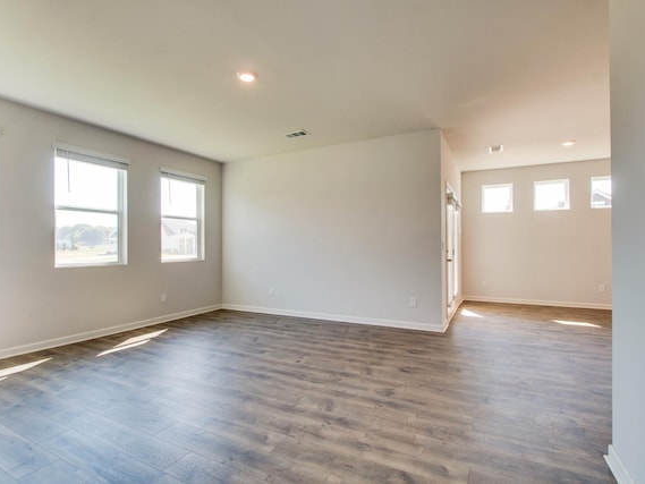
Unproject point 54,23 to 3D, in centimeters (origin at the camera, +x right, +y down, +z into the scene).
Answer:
(-184, -150, 224)

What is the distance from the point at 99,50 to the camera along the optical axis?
2550 millimetres

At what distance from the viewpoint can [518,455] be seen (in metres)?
1.81

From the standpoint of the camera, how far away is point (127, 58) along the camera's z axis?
2.66 m

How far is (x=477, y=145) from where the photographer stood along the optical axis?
16.8 ft

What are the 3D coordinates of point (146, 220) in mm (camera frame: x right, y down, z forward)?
(-2576, -314, 4780)

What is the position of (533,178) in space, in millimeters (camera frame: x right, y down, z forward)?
(4135, -1244, 6415)

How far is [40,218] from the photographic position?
3.67 meters

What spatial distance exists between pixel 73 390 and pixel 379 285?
357 cm

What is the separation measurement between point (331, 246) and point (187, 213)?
254 cm

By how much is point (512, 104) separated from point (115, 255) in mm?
5295

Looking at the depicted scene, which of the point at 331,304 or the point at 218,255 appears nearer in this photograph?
the point at 331,304

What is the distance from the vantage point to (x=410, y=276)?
4522 millimetres

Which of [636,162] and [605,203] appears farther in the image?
[605,203]

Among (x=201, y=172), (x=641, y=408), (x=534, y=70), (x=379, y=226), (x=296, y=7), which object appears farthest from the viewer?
(x=201, y=172)

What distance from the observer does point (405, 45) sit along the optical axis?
99.0 inches

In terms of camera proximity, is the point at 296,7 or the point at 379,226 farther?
the point at 379,226

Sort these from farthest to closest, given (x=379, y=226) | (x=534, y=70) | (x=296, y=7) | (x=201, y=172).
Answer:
(x=201, y=172) > (x=379, y=226) > (x=534, y=70) > (x=296, y=7)

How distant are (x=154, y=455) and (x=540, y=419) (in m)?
2.40

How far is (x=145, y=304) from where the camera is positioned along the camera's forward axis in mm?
4776

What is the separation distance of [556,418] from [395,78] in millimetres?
2955

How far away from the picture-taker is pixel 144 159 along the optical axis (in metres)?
4.76

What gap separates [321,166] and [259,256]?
191 centimetres
